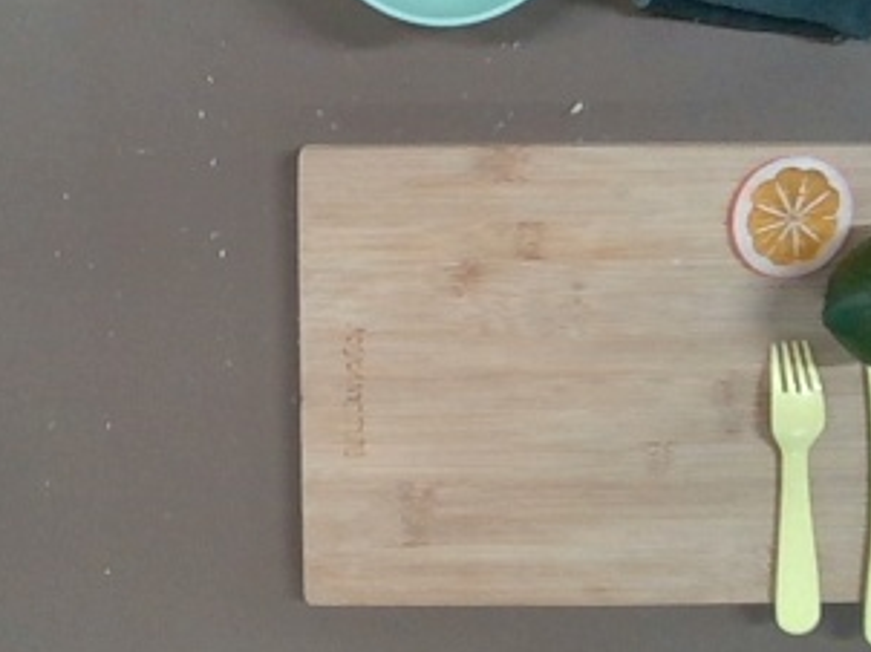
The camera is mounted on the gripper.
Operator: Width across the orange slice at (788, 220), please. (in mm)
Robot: 57 millimetres or so.
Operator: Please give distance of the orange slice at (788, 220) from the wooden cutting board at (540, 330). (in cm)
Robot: My estimate is 12.6 centimetres.
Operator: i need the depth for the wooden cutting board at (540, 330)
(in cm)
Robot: Looks like 54.5 centimetres.
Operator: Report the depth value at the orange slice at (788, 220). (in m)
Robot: 0.524 metres, roughly.
